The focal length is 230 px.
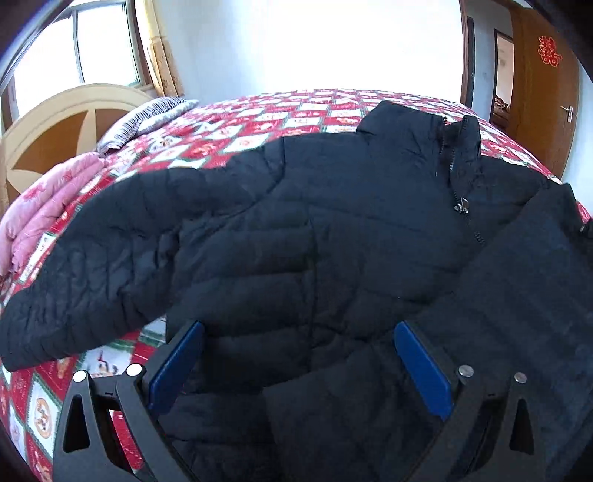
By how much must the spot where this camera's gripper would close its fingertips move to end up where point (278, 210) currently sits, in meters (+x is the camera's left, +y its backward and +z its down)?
(0.014, -0.023, -0.065)

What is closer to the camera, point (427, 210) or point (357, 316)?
point (357, 316)

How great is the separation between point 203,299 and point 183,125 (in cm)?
86.0

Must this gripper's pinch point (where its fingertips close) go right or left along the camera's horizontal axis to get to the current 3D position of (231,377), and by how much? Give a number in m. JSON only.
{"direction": "left", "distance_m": 0.031}

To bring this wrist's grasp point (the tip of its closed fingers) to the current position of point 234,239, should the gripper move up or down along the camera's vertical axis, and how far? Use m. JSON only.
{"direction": "up", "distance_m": 0.043}

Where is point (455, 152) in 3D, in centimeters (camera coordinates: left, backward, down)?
(-17.3, -19.0, -11.2)

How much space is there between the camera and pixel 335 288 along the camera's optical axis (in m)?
0.115

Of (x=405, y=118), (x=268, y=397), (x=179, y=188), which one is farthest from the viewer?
(x=405, y=118)

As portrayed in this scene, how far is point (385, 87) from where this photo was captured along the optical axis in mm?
1393

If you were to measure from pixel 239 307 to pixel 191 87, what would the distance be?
7.643 ft

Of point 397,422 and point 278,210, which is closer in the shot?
point 397,422

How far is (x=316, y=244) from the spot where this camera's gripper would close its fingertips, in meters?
0.042

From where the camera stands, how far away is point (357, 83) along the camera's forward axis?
1416 mm

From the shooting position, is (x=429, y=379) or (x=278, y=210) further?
(x=278, y=210)

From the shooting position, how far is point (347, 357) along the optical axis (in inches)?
3.80

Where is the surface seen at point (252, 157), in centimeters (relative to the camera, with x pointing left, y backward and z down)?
(5.0, -22.8, -10.5)

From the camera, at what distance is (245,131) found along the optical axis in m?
0.438

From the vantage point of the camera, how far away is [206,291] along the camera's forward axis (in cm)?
11.3

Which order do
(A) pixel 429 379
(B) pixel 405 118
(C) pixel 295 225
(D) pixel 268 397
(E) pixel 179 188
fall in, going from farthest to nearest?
(B) pixel 405 118
(E) pixel 179 188
(C) pixel 295 225
(D) pixel 268 397
(A) pixel 429 379

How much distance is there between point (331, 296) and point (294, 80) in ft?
6.515

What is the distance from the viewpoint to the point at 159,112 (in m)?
0.868

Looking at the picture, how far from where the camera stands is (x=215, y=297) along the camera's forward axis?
11.1 cm

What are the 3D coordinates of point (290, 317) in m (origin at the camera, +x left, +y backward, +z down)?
(0.004, -0.105, 0.030)

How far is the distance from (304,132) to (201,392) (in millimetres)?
421

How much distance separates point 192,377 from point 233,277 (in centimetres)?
5.7

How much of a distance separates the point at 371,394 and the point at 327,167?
0.608 ft

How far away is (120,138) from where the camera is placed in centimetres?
67.7
